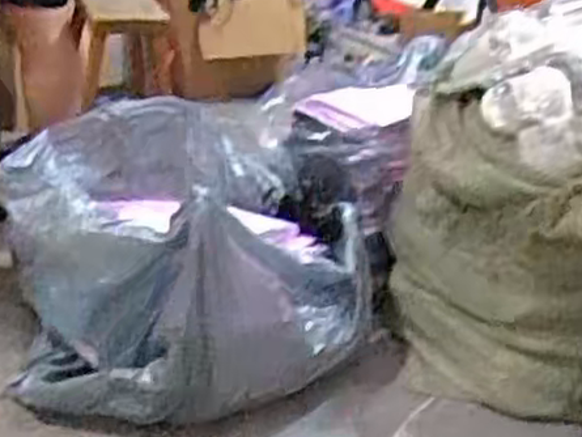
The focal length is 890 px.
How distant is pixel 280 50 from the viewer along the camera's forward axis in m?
2.913

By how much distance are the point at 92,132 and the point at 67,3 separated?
1.683 ft

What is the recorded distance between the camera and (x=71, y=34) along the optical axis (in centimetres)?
198.0

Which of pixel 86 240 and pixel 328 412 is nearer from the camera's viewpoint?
pixel 86 240

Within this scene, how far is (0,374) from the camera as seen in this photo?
151.0 centimetres

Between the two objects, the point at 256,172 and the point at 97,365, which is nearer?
the point at 97,365

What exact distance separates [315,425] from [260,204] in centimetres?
46.8

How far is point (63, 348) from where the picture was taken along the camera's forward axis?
1491 mm

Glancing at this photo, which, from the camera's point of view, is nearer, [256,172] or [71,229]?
[71,229]

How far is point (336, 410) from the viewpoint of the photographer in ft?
4.977

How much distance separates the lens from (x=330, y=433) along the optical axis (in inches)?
59.17

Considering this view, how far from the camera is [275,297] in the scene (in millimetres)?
1397

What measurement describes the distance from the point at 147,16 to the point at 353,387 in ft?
2.928

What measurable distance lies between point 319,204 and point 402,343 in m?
0.325

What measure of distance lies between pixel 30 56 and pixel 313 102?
67.5 cm

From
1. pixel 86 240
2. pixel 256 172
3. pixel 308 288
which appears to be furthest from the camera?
pixel 256 172

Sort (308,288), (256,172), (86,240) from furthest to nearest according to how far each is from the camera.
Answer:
(256,172) > (308,288) > (86,240)

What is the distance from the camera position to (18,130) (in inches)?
86.65

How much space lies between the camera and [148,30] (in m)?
1.943

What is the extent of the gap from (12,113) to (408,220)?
3.476ft

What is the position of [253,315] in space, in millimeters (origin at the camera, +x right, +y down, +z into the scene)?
(-60, 153, 1394)

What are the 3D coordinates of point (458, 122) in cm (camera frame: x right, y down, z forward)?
(28.8, -16.5, 154.3)

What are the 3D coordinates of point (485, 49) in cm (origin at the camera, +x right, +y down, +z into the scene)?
(33.7, -29.3, 155.6)
